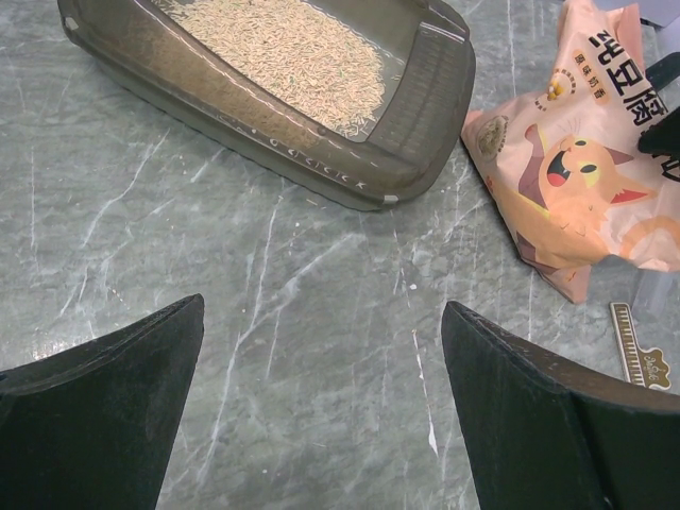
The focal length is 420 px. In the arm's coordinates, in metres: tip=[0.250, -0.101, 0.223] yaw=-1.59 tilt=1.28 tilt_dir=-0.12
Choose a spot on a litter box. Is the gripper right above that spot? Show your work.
Litter box: pixel (376, 164)
Where the gripper would land: (245, 370)
Gap right in the image ≈ 0.078 m
Gap up in the image ≈ 0.159 m
Image right, in the arm's axes = (cos(yaw), sin(yaw)) = (cos(-1.59), sin(-1.59)) = (-0.019, -1.000)
Image up, in the arm's axes = (-sin(yaw), cos(yaw)) = (1.000, -0.019)
Move = gap right × image right + gap up × image up = 0.078 × (-0.019, -1.000) + 0.159 × (1.000, -0.019) = (0.158, -0.081) m
Target = tip + move = (0.250, -0.101) + (0.158, -0.081) = (0.408, -0.182) m
Length of the move = √(0.158² + (-0.081)²) = 0.178 m
Lined up (within 0.02 m)? 0.178 ≥ 0.02, so no
